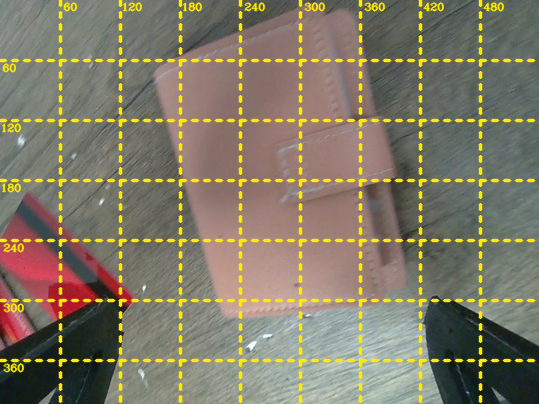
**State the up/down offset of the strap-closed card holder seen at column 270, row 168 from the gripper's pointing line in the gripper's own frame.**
Go 3.2 centimeters up.

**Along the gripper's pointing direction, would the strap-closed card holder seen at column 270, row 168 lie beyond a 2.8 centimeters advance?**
Yes.

